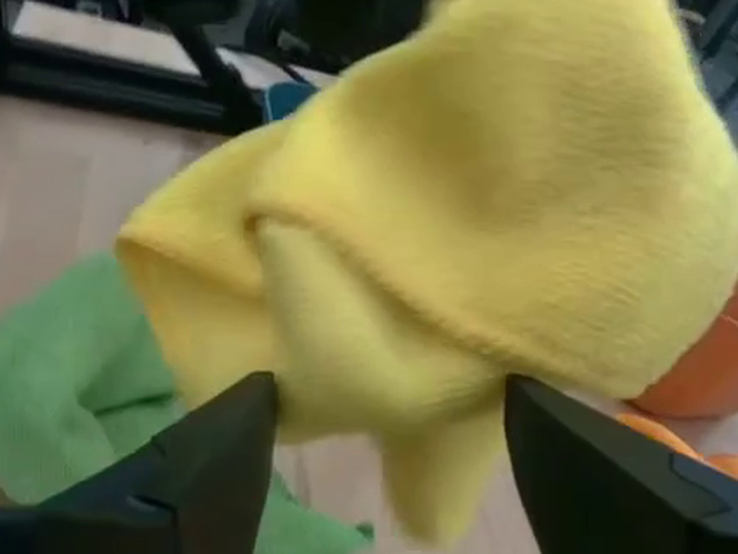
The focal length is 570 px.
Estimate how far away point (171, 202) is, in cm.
11.8
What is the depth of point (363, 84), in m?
0.11
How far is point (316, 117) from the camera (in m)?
0.11
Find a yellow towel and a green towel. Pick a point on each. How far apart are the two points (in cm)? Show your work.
Yellow towel: pixel (474, 224), depth ≈ 11.0 cm
Green towel: pixel (47, 400), depth ≈ 22.9 cm
Offset in the image plane ≈ 15.7 cm
Depth offset = 22.9 − 11.0 = 11.9 cm
Total distance = √(offset in the image plane² + depth offset²) = √(15.7² + 11.9²) = 19.7 cm
